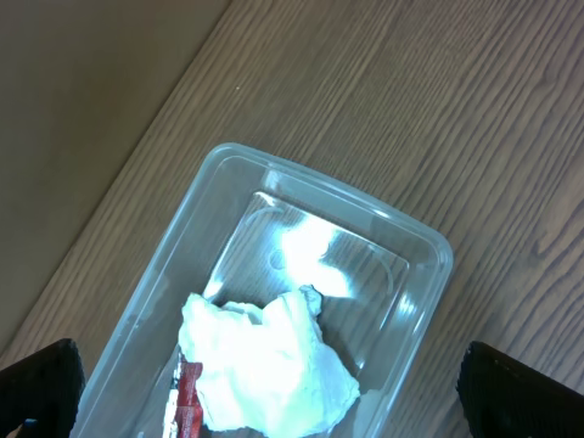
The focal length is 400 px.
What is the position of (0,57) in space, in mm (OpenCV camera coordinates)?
(-199, -110, 255)

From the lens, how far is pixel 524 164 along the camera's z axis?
1.151 feet

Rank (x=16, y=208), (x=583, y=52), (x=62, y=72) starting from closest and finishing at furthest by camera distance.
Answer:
(x=62, y=72) → (x=16, y=208) → (x=583, y=52)

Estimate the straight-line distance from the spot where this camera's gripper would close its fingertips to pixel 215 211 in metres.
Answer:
0.241

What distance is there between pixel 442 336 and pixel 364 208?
14.7 cm

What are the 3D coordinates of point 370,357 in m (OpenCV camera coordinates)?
(0.066, 0.118, 0.341)

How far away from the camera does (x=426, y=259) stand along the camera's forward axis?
289 mm

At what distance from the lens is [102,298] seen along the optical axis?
390mm

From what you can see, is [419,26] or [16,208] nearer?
[16,208]

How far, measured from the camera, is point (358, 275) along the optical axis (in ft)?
1.165

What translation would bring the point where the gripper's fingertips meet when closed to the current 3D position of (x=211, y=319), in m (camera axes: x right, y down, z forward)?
(-0.061, 0.048, 0.226)

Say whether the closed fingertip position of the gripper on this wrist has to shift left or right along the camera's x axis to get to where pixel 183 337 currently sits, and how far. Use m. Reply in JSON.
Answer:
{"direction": "left", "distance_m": 0.085}

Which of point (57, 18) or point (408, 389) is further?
point (408, 389)

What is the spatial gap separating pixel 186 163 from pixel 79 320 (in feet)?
0.638

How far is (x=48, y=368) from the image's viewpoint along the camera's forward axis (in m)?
0.079

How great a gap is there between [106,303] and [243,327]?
162 mm

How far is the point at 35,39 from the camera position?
27.1 centimetres

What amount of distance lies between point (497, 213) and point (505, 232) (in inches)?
0.70

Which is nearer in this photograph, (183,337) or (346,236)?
(183,337)

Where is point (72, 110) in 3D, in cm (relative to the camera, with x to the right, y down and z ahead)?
(-18.9, -9.4, 32.7)

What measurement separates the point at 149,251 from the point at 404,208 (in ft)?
0.821

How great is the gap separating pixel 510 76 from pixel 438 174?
11.2cm

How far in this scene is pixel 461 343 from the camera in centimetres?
33.3

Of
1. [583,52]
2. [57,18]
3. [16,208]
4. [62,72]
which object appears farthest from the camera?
[583,52]

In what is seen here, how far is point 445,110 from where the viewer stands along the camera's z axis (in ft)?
1.212

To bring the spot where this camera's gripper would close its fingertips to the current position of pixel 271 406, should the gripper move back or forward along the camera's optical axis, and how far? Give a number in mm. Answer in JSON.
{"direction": "forward", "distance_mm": 220}

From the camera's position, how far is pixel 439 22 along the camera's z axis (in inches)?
15.17
